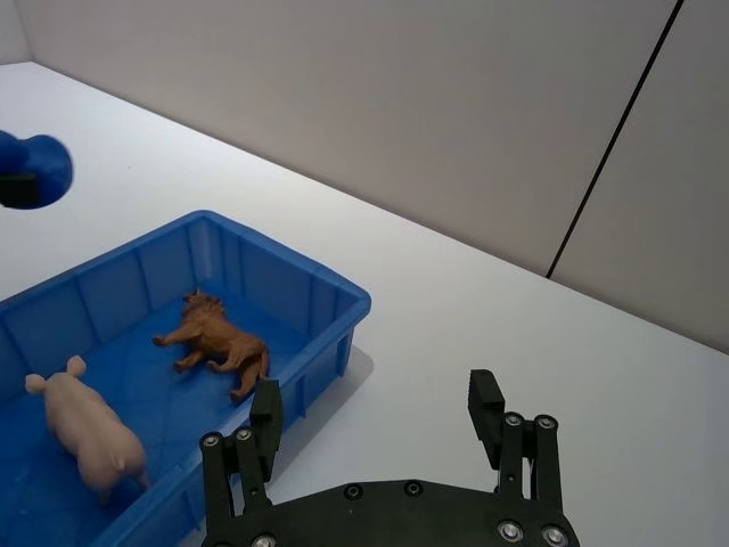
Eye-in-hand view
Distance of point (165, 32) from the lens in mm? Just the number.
612
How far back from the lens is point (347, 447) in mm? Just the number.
303
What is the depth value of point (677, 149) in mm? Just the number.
372
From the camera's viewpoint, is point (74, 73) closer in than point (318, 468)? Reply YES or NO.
NO
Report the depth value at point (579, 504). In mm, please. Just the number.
290
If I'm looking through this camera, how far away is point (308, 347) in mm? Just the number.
276
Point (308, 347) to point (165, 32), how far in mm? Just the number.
558
